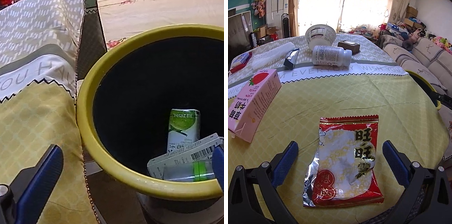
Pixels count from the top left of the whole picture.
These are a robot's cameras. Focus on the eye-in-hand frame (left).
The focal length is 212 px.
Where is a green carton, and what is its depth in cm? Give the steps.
Pixel: (184, 128)
Endpoints: (168, 130), (199, 131)
Span in the image = √((199 - 168)² + (131 - 130)²) = 31 px
True span ≈ 5.1 cm
Depth = focal length · true span / span in the image = 212 · 5.1 / 31 = 34.9 cm
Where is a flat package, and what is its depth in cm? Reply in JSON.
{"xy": [187, 163], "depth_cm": 28.2}
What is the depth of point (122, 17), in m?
1.457
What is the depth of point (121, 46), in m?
0.276
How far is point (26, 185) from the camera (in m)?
0.079
